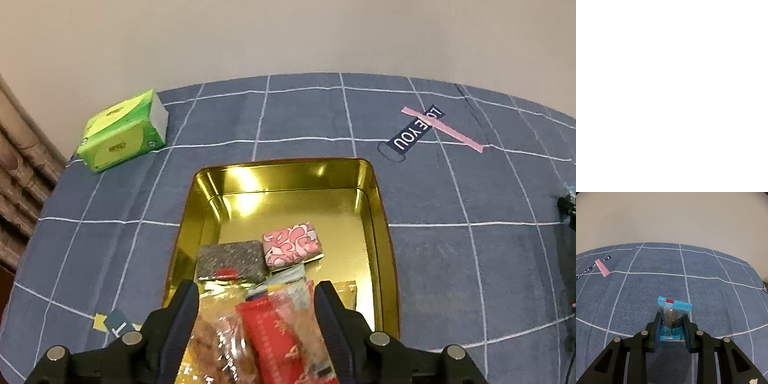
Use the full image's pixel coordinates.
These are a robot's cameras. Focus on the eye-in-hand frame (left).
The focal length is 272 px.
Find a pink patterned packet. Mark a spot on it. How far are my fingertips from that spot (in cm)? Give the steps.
Where the fingertips would meet: at (255, 282), depth: about 13.1 cm
Pink patterned packet: at (293, 242), depth: about 23.3 cm
Forward = object depth - fingertip depth = 23.3 - 13.1 = 10.2 cm
Right of the fingertips: about 3.3 cm
Down from the fingertips: about -0.8 cm
Distance = sqrt(forward^2 + right^2 + down^2) = sqrt(10.2^2 + 3.3^2 + (-0.8)^2) = 10.8 cm
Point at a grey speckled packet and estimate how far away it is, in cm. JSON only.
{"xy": [229, 258], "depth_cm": 23.5}
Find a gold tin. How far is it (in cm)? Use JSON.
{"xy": [382, 226], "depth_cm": 21.1}
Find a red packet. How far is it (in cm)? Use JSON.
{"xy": [296, 367], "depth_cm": 15.3}
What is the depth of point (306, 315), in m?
0.163
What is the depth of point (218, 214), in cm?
29.4
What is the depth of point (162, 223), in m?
0.304
